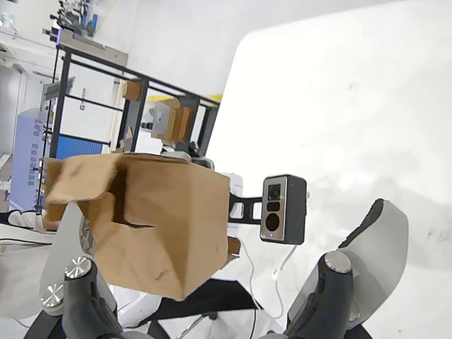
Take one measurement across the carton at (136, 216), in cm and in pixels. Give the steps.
True span ≈ 8.4 cm
Endpoints: (132, 289), (141, 154)
Span in pixels = √((141 − 132)² + (289 − 154)²) = 135 px
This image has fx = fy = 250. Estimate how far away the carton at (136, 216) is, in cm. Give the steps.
Depth = focal length × true span ÷ span in pixels = 250 × 8.4 ÷ 135 = 15.6 cm
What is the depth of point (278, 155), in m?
0.546
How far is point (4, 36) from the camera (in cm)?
414.3
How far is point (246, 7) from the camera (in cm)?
188.4
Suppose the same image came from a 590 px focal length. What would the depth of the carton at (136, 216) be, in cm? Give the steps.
Depth = focal length × true span ÷ span in pixels = 590 × 8.4 ÷ 135 = 36.7 cm
